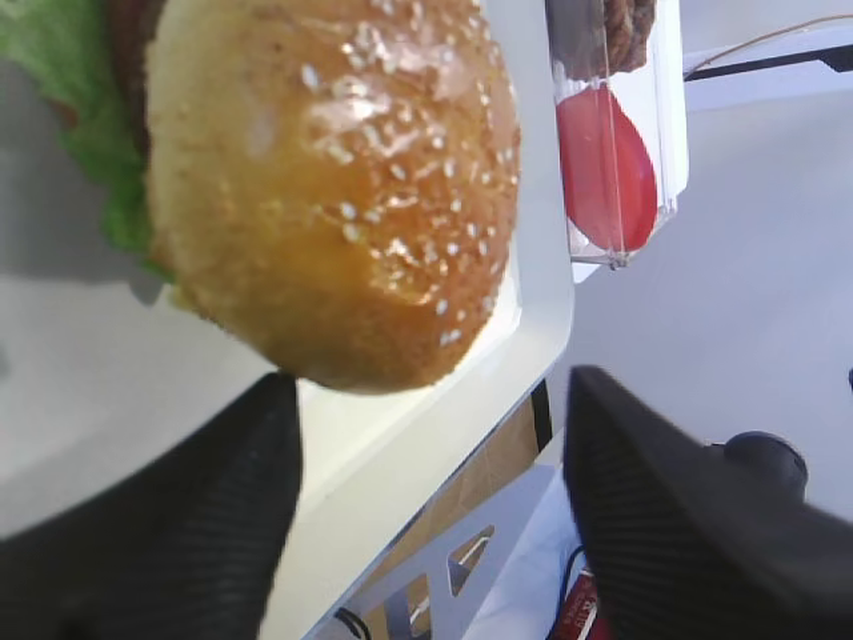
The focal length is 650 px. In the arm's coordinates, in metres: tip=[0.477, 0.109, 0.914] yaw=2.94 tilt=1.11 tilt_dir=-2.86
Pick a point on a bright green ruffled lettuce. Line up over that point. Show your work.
Bright green ruffled lettuce: pixel (55, 39)
Spot straight below the gripper: (181, 417)
Offset right in the image ≈ -0.044 m
Offset up in the image ≈ 0.067 m
Image right, in the arm's axes = (cos(yaw), sin(yaw)) = (cos(2.94), sin(2.94)) = (-0.980, 0.200)
Image up, in the arm's axes = (-sin(yaw), cos(yaw)) = (-0.200, -0.980)
Move = offset right × image right + offset up × image up = -0.044 × (-0.980, 0.200) + 0.067 × (-0.200, -0.980) = (0.030, -0.074) m
Goal = tip + move = (0.477, 0.109) + (0.030, -0.074) = (0.507, 0.035) m
Length of the move = √(0.030² + (-0.074)²) = 0.080 m
Lined up before the move (within 0.02 m)? 0.080 ≥ 0.02, so no
